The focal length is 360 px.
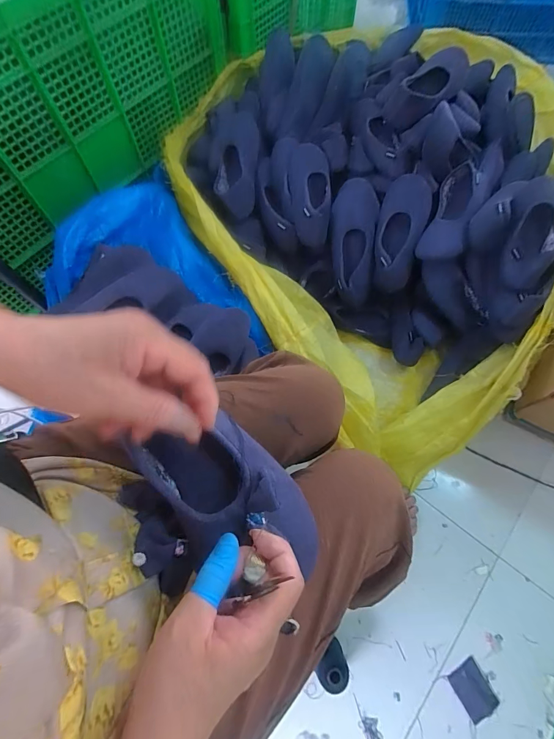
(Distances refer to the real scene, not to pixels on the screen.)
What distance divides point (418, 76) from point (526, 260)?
0.533 meters

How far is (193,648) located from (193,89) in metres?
1.195

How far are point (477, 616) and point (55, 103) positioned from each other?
1.329 meters

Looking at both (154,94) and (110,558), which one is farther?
(154,94)

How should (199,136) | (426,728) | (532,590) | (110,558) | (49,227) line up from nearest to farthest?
1. (110,558)
2. (426,728)
3. (532,590)
4. (49,227)
5. (199,136)

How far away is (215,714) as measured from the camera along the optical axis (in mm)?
201

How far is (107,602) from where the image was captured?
0.834 ft

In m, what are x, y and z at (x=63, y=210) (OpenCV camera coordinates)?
(-0.526, -0.393, 0.879)

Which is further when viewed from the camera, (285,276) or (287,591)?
(285,276)

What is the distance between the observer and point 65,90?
0.721m

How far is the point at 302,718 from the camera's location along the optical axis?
642 mm

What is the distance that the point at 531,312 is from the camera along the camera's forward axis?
2.292 ft

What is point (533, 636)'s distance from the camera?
0.686 metres

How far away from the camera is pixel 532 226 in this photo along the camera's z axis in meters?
0.717

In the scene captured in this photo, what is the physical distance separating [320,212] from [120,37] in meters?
0.548

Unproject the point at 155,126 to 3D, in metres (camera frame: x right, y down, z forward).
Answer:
(-0.316, -0.628, 0.922)

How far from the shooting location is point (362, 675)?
66.5 centimetres

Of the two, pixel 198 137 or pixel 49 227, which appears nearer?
pixel 49 227

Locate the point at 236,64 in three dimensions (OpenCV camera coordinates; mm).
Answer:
(-113, -850, 994)

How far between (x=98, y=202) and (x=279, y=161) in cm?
42.5

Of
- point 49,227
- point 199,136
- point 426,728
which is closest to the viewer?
point 426,728

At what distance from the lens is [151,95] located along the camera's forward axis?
86.7cm

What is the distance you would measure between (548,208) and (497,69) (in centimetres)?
64.6
